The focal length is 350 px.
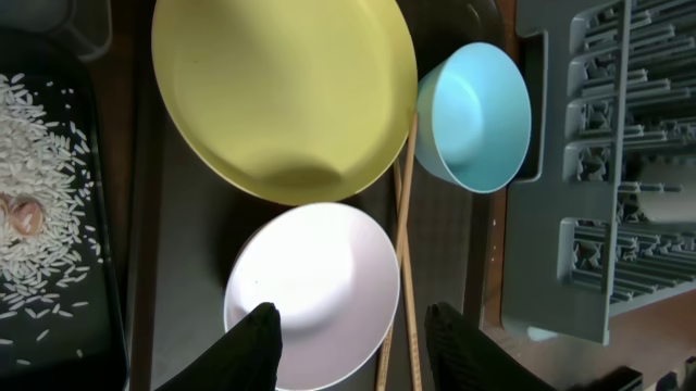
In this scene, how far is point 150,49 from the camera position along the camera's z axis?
20.7cm

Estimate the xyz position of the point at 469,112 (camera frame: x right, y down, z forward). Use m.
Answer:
(0.112, -0.079, 0.333)

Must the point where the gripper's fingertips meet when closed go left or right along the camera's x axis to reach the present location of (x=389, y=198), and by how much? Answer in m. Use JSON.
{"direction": "right", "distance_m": 0.034}

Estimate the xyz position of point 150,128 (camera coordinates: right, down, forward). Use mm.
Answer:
(-119, -40, 209)

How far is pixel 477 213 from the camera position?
35.4cm

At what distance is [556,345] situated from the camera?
441mm

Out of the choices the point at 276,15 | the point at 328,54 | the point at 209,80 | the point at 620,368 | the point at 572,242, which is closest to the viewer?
the point at 209,80

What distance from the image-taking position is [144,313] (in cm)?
21.2

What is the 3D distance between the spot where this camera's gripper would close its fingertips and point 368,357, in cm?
16.3

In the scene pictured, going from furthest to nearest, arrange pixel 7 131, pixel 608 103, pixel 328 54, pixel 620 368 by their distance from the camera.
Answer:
pixel 620 368, pixel 608 103, pixel 328 54, pixel 7 131

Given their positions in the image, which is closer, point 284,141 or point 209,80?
point 209,80

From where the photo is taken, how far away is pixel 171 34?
0.203 meters

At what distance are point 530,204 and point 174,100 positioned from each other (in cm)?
32.5

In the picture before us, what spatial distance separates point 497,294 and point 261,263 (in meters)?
0.265

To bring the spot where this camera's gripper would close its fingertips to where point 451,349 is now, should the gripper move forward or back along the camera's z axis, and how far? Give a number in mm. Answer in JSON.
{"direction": "back", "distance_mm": 25}

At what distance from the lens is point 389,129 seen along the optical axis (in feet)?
0.930

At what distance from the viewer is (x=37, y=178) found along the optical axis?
7.15 inches

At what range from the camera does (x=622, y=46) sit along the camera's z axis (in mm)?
289

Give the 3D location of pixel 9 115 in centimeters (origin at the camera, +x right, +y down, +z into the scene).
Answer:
(-17.2, -4.1, 17.6)

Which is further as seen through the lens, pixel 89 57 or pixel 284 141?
pixel 284 141

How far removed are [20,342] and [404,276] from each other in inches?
9.87

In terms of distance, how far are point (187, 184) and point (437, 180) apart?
0.211 metres

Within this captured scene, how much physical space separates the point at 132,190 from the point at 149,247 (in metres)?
0.035

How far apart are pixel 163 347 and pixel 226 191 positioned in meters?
0.104

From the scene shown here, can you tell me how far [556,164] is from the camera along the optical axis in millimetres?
332

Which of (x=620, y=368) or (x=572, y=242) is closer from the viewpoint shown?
(x=572, y=242)

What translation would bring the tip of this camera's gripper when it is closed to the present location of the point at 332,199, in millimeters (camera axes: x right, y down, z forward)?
(-12, -32, 157)
